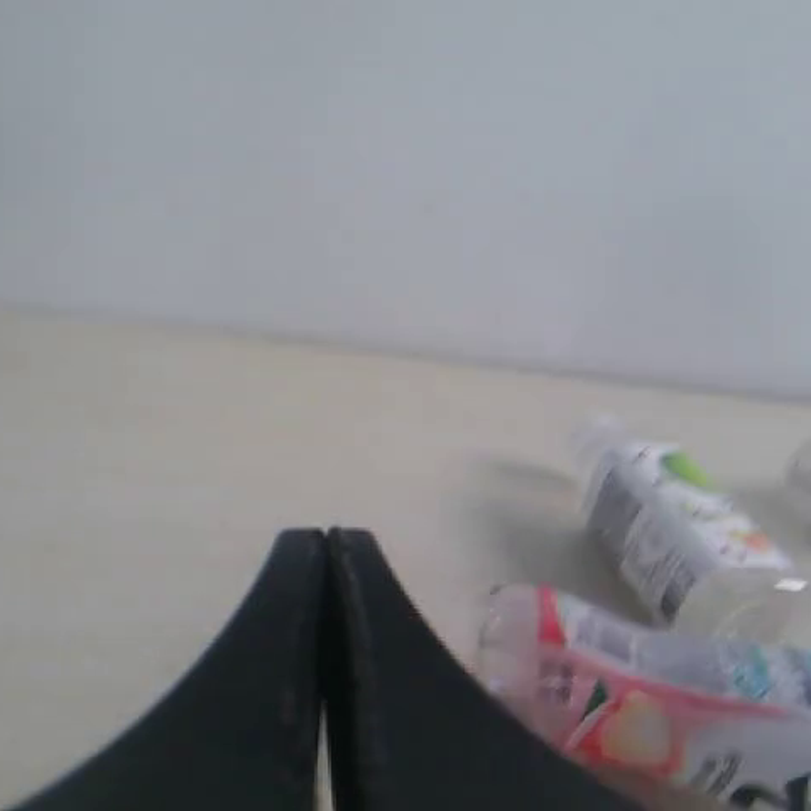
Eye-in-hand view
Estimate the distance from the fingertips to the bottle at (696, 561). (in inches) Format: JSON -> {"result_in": 13.9}
